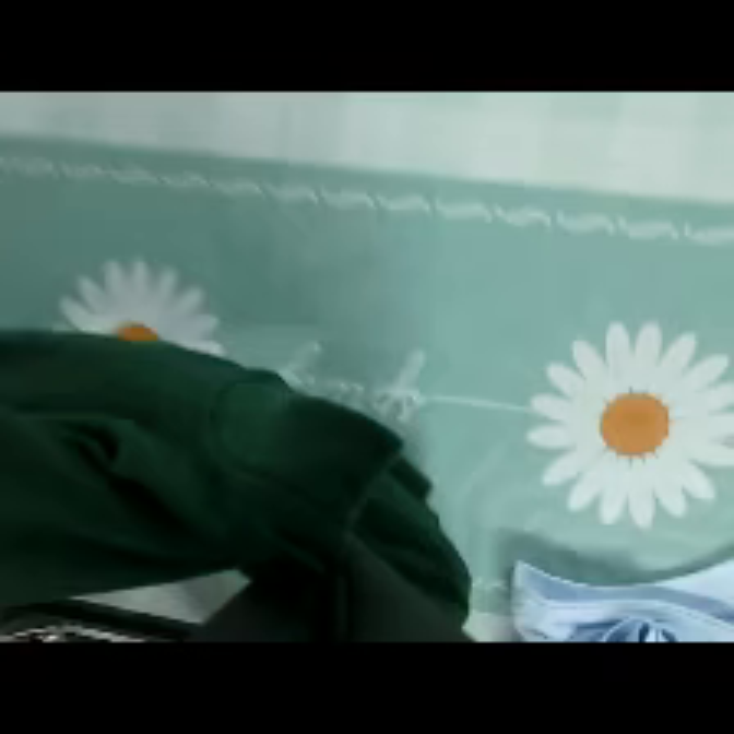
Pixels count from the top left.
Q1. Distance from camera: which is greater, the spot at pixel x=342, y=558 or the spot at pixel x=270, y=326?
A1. My answer is the spot at pixel x=270, y=326.

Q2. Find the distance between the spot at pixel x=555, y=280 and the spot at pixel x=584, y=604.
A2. Somewhere around 19.4 cm.

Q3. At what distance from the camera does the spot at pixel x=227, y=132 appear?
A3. The camera is 46.7 cm from the spot at pixel x=227, y=132.

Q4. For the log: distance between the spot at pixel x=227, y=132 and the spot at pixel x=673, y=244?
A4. 27.2 cm

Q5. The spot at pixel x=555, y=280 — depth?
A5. 43.9 cm or so.

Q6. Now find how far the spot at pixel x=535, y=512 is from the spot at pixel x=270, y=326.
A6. It comes to 20.0 cm.

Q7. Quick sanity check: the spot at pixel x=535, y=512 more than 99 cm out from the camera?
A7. No.

